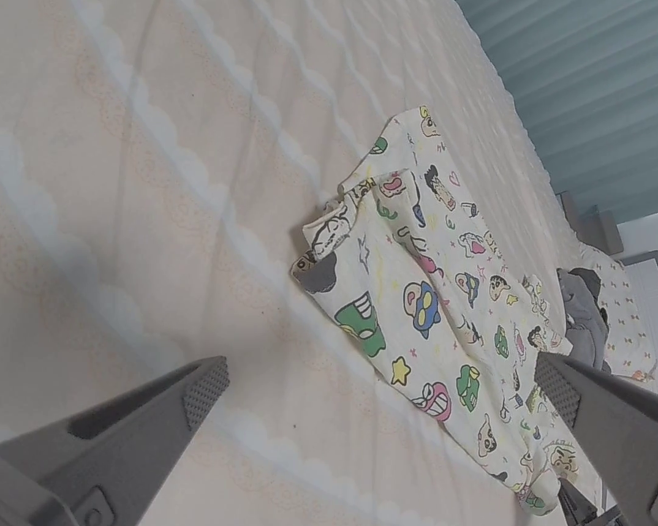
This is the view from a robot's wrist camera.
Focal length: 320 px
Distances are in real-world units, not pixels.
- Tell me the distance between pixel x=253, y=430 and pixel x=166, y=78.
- 20.3cm
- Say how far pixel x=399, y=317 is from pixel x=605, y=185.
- 198.4cm
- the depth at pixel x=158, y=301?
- 14.6cm
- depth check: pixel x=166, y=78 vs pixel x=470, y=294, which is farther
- Pixel x=470, y=294
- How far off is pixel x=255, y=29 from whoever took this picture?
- 21.5cm
